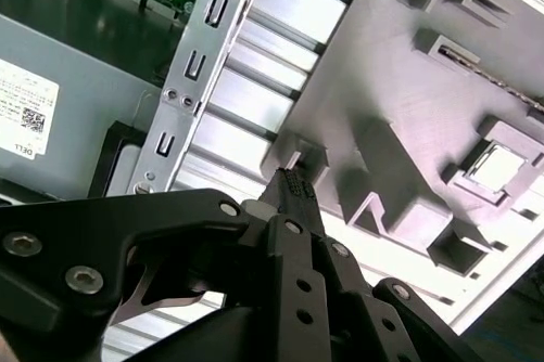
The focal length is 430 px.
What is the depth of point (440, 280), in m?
0.44
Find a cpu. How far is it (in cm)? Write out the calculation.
Position in the image: (495, 170)
Endpoints: (481, 185), (509, 151)
Span in pixels = √((509 - 481)² + (185 - 151)²) = 44 px
Real span ≈ 3.4 cm
Depth = focal length · real span / span in pixels = 430 · 3.4 / 44 = 33.2 cm
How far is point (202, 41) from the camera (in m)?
0.17
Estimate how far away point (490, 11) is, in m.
0.29
